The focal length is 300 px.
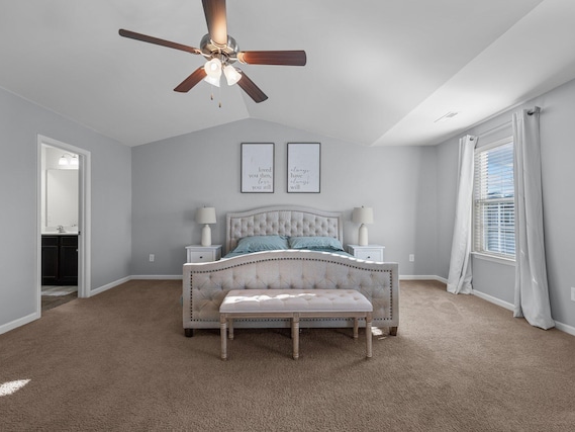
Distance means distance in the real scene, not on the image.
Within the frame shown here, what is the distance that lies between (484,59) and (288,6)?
5.24ft

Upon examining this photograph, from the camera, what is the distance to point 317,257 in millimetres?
2729

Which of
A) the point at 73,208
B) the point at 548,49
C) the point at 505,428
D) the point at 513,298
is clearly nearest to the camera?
the point at 505,428

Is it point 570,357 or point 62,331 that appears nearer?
point 570,357

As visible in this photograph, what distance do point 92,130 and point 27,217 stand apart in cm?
163

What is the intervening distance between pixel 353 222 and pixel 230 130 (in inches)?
103

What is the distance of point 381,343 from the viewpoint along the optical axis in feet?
8.42

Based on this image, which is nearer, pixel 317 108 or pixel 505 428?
pixel 505 428

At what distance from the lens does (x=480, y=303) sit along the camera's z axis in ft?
12.6

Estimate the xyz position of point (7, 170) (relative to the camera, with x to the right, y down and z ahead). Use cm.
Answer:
(-271, -44, 281)

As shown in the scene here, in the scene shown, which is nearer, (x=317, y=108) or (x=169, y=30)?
(x=169, y=30)

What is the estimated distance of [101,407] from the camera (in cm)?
166

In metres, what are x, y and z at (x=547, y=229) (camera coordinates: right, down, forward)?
(2.61, 0.13, 3.06)

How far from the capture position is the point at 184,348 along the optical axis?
244 cm

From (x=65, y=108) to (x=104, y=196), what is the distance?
140 centimetres

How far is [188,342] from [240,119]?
12.4 feet

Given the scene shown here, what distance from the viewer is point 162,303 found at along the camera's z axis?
373 cm

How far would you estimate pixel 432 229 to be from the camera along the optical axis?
5156mm

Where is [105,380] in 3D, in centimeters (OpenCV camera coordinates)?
(-120, 109, 193)

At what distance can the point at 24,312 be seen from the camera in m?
3.00

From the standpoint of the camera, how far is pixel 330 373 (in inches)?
80.8

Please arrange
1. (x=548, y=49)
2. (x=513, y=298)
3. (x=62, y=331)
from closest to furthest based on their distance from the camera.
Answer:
(x=548, y=49) < (x=62, y=331) < (x=513, y=298)

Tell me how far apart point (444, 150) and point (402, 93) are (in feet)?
7.40
